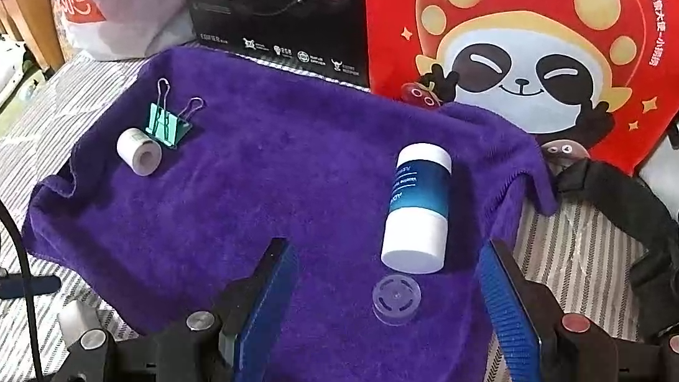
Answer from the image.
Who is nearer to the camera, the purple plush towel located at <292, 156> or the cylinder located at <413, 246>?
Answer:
the cylinder
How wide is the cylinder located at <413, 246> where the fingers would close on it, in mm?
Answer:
34 mm
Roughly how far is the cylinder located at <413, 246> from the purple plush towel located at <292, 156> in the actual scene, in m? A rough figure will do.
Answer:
0.12 m
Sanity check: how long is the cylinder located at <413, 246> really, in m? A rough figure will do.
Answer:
0.08 m
